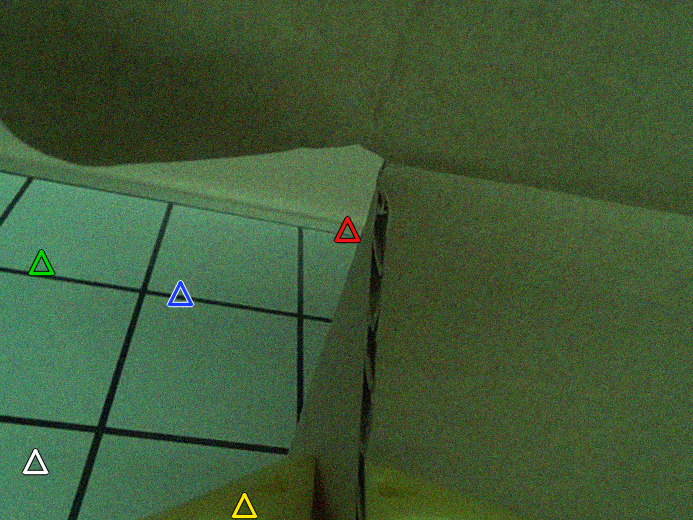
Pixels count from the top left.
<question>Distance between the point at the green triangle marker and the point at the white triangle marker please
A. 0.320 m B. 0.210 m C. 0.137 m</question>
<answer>C. 0.137 m</answer>
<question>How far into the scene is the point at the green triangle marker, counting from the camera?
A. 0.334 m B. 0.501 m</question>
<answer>A. 0.334 m</answer>
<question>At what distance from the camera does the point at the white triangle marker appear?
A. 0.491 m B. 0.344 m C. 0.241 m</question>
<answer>C. 0.241 m</answer>
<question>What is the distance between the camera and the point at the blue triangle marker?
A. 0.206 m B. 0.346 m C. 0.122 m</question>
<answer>B. 0.346 m</answer>
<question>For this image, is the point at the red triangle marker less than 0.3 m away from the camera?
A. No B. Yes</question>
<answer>A. No</answer>
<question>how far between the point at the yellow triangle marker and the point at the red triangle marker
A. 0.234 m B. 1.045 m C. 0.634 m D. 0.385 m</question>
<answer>D. 0.385 m</answer>
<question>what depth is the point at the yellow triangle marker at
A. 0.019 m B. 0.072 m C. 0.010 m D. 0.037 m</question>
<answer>B. 0.072 m</answer>
